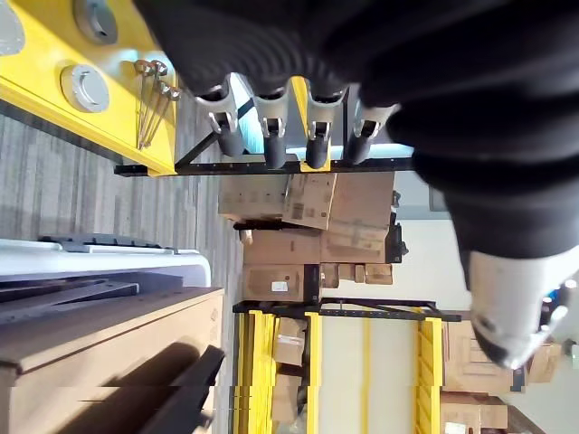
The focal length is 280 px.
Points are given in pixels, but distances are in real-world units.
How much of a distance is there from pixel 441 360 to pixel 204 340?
1664mm

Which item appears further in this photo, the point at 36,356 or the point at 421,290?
the point at 421,290

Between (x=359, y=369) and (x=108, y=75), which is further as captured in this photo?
(x=359, y=369)

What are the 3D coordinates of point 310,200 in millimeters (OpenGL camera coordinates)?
(82, 160, -1325)

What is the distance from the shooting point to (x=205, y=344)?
40.9 cm

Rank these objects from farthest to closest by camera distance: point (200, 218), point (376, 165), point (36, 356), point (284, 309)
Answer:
point (284, 309) → point (200, 218) → point (376, 165) → point (36, 356)

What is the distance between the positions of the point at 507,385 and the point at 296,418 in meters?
1.220

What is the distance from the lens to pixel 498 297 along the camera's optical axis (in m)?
0.161

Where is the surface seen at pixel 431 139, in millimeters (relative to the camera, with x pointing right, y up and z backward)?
(48, 33, -98)

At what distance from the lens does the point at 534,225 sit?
0.106 m

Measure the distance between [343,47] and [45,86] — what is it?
24.75 inches

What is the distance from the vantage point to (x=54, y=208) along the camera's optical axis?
0.648 metres

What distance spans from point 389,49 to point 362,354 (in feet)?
6.909

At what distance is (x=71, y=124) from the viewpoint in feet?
1.770

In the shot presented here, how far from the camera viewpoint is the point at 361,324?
194.3 centimetres

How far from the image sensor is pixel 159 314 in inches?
11.64

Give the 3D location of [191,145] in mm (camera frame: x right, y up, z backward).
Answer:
(-415, 363, -1150)

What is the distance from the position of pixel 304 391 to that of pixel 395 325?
750 mm

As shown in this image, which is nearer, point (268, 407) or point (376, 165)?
point (376, 165)

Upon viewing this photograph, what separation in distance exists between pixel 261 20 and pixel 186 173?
0.878 metres

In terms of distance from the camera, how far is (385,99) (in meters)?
0.093

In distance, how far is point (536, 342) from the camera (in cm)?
20.9

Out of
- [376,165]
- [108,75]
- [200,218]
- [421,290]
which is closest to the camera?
[108,75]
